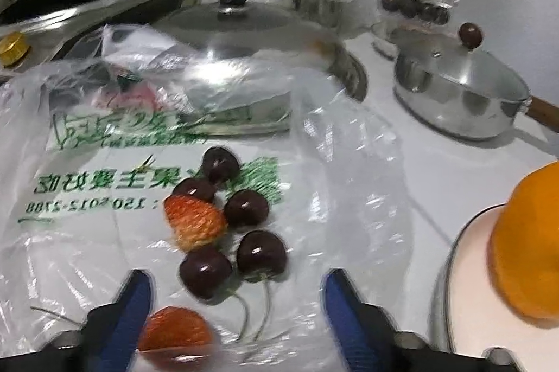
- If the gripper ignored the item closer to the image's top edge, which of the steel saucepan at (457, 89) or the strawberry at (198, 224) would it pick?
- the strawberry
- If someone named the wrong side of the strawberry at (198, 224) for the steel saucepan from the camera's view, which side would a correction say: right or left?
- right
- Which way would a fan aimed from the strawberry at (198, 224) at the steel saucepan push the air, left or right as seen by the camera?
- right
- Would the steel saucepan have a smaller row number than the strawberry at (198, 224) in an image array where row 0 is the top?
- yes
